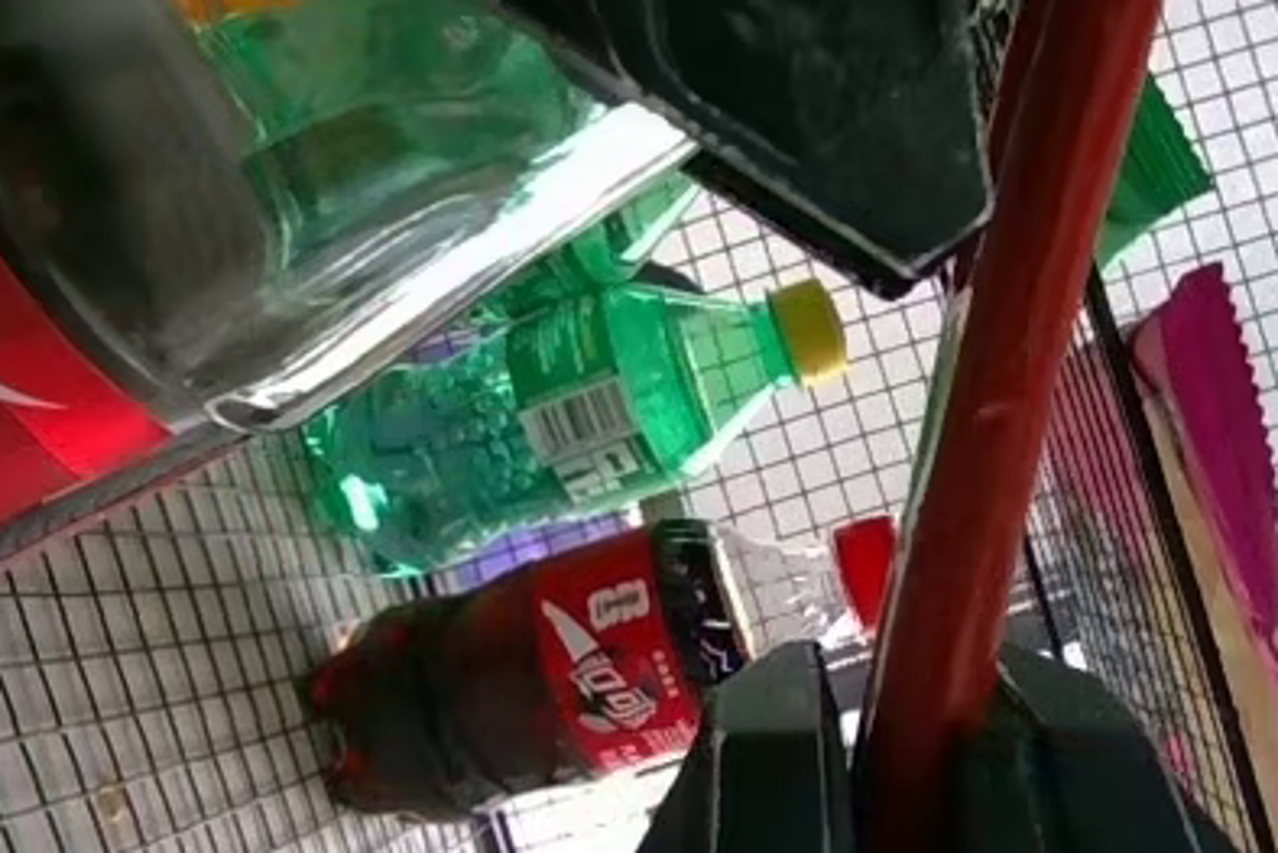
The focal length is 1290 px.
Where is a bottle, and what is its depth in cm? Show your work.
Pixel: (562, 676)
Opposite edges: (578, 549), (644, 763)
Size in pixels = √((644 − 578)² + (763 − 549)²) = 224 px
Real size ≈ 5.7 cm
Distance from the camera = focal length × real size ÷ size in pixels = 1290 × 5.7 ÷ 224 = 32.8 cm
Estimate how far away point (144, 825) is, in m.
0.238
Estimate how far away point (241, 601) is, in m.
0.310
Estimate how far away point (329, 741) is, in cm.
33.5
